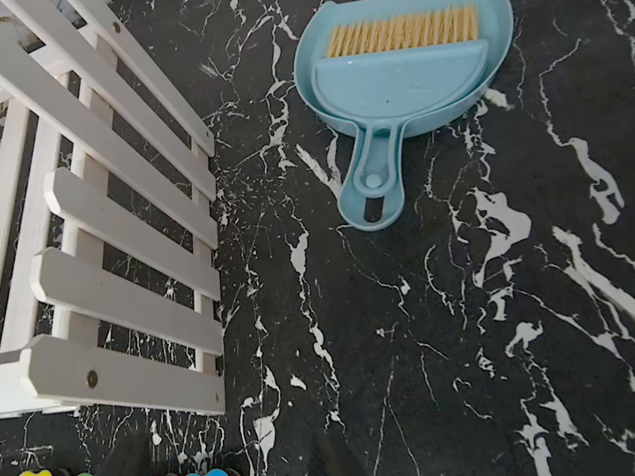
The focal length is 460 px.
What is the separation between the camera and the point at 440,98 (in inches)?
12.43

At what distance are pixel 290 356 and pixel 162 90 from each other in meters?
0.190

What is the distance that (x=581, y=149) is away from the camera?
0.302 m

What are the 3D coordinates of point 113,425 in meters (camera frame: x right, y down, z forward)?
(-0.151, 0.128, 0.326)

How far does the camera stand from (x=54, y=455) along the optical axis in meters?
0.331

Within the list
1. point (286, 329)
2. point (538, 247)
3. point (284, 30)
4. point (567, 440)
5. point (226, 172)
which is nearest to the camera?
point (567, 440)

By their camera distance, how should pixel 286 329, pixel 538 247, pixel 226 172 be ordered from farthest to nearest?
pixel 226 172
pixel 286 329
pixel 538 247

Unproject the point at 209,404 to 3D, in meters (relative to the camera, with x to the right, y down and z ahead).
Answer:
(-0.070, 0.096, 0.287)

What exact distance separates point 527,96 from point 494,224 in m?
0.085

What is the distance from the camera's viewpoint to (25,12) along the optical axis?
17.6 centimetres

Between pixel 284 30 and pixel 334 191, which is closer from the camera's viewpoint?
pixel 334 191

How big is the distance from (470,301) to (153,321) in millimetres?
182

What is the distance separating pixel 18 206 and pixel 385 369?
0.244m

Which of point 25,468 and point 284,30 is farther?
point 284,30

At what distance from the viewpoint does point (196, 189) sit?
1.127 feet

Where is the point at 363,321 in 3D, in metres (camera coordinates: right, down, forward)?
(0.025, 0.048, 0.304)

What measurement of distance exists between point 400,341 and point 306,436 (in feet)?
0.255

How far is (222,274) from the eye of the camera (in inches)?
13.37

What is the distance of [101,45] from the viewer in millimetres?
243

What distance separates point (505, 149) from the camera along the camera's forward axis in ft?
1.030

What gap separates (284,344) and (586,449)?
16.1 cm

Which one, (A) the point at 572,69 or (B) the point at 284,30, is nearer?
(A) the point at 572,69

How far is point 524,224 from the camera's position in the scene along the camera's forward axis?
0.975 feet
